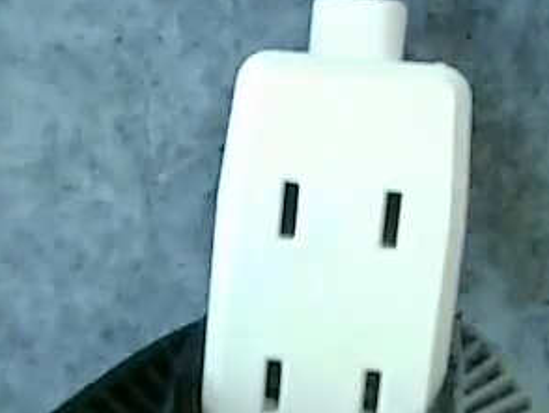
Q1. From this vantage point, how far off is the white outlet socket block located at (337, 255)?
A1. Around 4.3 inches.

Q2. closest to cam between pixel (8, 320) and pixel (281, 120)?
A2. Should be pixel (281, 120).

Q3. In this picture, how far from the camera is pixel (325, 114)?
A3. Maybe 4.2 inches.

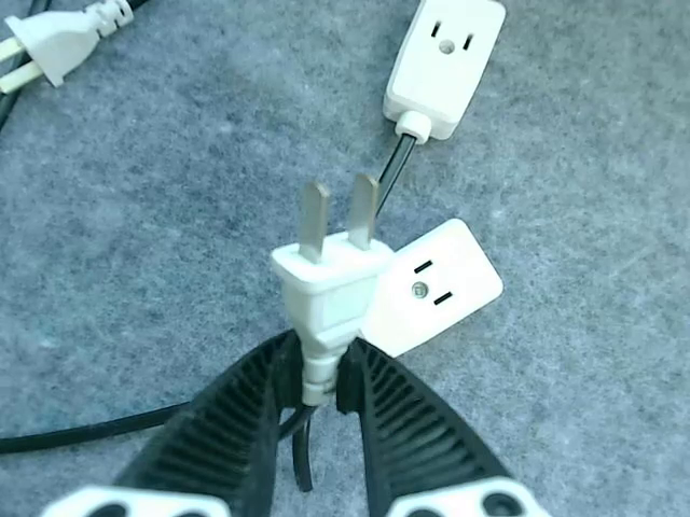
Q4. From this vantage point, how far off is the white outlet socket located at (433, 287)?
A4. Around 6.0 inches.

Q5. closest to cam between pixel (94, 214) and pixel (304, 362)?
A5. Should be pixel (304, 362).

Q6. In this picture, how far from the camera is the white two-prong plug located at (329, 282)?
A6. Maybe 3.9 inches.

